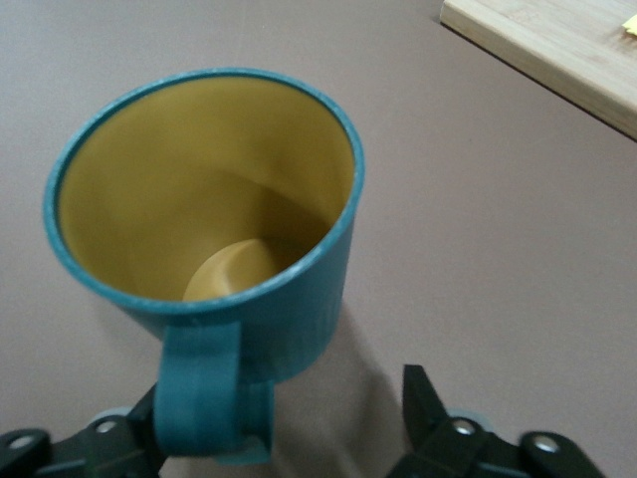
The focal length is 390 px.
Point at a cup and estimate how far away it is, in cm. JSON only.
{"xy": [202, 199], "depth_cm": 16.0}
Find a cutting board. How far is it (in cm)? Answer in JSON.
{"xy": [571, 45], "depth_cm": 27.4}
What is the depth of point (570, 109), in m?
0.261
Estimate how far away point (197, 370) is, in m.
0.083
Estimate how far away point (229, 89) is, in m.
0.123
